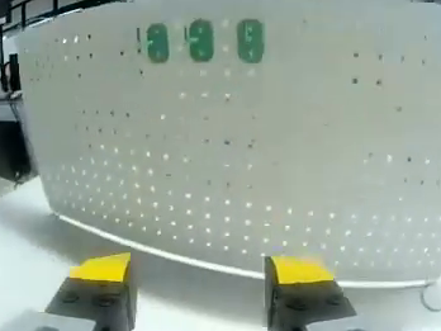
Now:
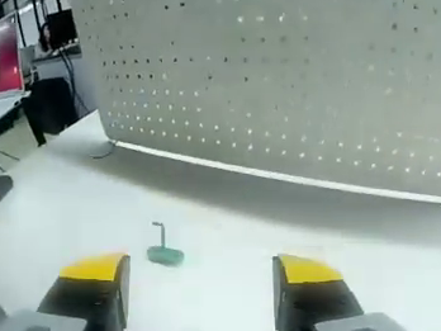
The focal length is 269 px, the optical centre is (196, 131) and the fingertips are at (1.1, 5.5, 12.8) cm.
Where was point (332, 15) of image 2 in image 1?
[285, 115]
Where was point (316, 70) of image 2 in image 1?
[263, 171]
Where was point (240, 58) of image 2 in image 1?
[183, 154]
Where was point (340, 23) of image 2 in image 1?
[293, 122]
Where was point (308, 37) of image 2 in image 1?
[258, 136]
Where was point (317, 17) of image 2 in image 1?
[269, 116]
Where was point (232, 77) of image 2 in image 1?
[175, 171]
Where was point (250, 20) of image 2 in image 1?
[195, 118]
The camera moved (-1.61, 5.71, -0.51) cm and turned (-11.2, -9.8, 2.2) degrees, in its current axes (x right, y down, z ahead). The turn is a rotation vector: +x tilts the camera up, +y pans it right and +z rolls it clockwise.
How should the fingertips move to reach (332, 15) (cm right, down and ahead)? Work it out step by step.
Same point in image 1: (285, 115)
Lens distortion: too large to triangulate
Depth ≈ 24.3 cm
Right of the camera ≈ 14.6 cm
Down from the camera ≈ -12.5 cm
Offset = (right, down, depth) - fingertips = (14.6, -12.5, 24.3) - (1.1, 5.5, 12.8) = (13.5, -18.0, 11.5) cm
Between the fingers? no
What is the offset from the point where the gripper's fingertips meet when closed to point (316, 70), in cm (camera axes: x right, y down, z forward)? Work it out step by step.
Same point in image 1: (263, 171)
Lens distortion: too large to triangulate
Depth ≈ 28.4 cm
Right of the camera ≈ 13.9 cm
Down from the camera ≈ -7.1 cm
Offset = (right, down, depth) - fingertips = (13.9, -7.1, 28.4) - (1.1, 5.5, 12.8) = (12.8, -12.6, 15.6) cm
Between the fingers? no
